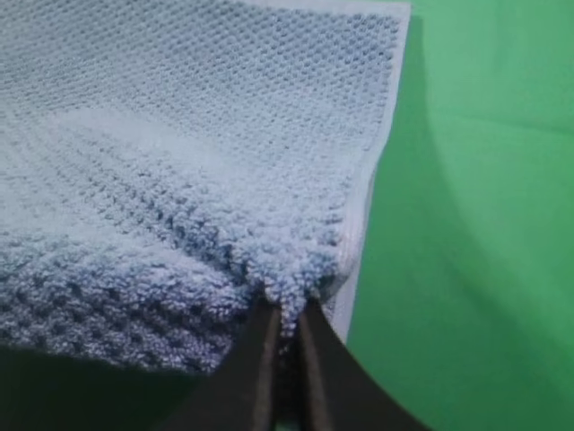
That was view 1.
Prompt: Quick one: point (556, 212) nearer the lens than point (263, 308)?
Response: No

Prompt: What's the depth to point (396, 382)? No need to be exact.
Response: About 27 centimetres.

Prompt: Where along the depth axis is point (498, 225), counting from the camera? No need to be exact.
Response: I'd estimate 30 centimetres.

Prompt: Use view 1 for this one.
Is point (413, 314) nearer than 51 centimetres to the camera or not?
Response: Yes

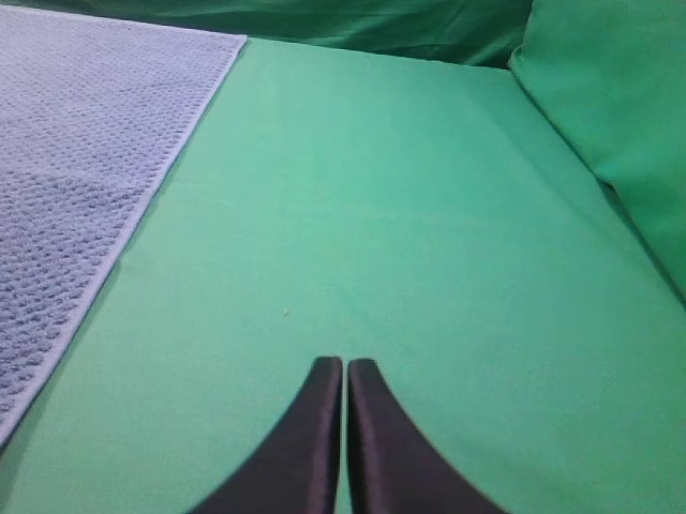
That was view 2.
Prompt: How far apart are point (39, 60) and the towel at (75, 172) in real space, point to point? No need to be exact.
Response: Estimated: 22 centimetres.

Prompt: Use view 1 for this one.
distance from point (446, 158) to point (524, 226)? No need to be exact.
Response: The distance is about 7 centimetres.

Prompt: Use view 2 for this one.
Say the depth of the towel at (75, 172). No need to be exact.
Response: Approximately 39 centimetres.

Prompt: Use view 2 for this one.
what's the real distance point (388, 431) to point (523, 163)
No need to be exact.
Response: It comes to 43 centimetres.

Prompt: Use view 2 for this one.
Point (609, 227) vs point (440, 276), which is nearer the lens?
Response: Point (440, 276) is nearer.

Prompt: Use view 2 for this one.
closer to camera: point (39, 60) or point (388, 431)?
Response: Point (388, 431) is closer.

